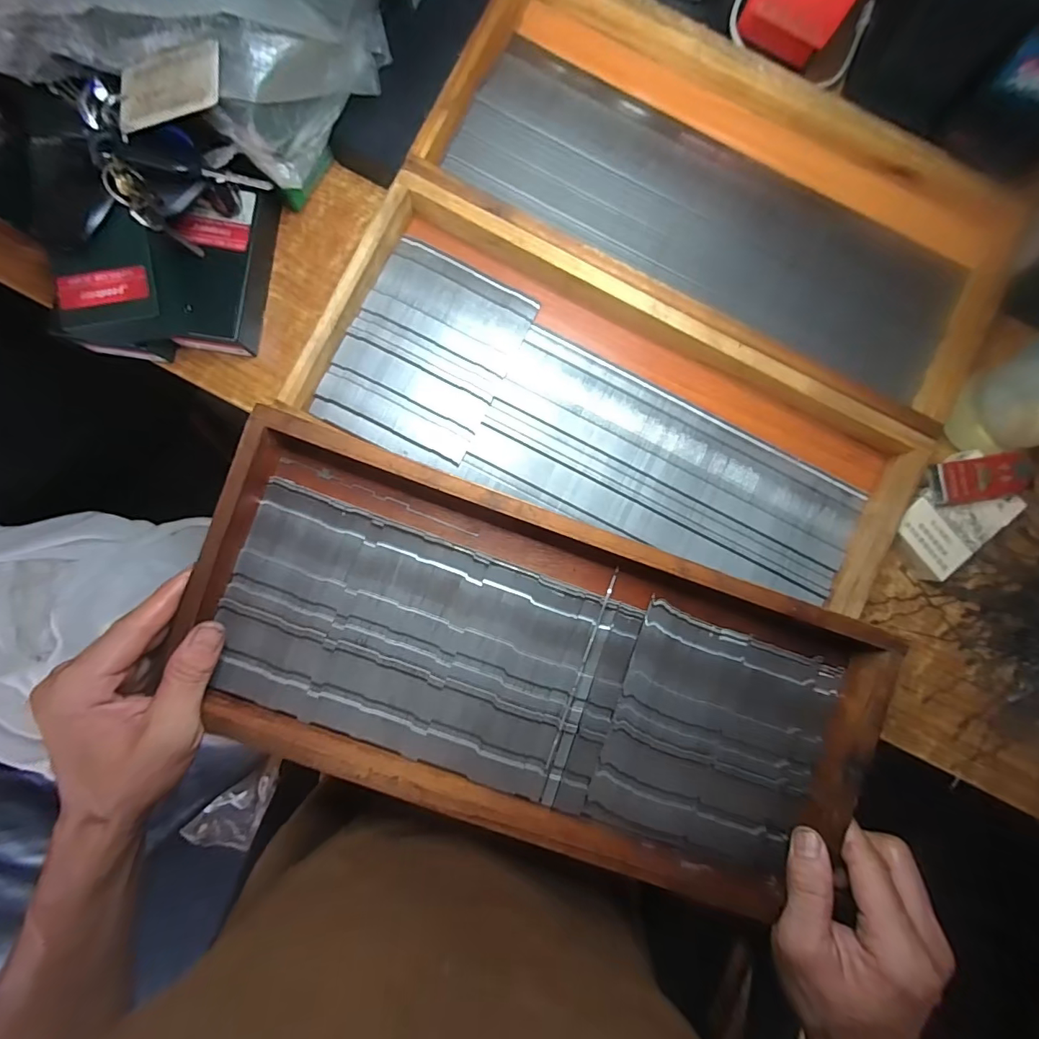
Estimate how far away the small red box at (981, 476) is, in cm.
34.5
